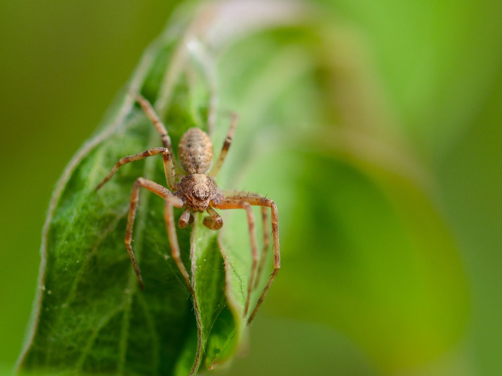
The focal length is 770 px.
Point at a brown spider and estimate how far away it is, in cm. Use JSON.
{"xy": [198, 196], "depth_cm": 4.9}
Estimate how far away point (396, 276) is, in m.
0.052
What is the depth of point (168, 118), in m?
0.042
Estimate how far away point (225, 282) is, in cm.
3.6
